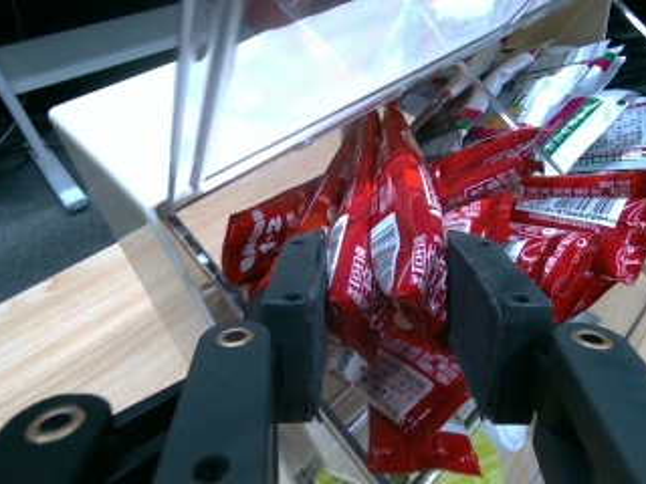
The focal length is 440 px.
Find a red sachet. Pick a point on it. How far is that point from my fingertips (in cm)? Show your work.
Where the fingertips would meet: pixel (380, 271), depth ≈ 11.4 cm
Red sachet: pixel (406, 230), depth ≈ 10.0 cm
Forward = object depth - fingertip depth = 10.0 - 11.4 = -1.4 cm
Right of the fingertips ≈ 0.5 cm
Down from the fingertips ≈ -1.0 cm
Total distance = √(forward² + right² + down²) = √((-1.4)² + 0.5² + (-1.0)²) = 1.8 cm
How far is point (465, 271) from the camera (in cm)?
8.6
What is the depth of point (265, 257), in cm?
12.1
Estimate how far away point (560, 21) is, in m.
0.23
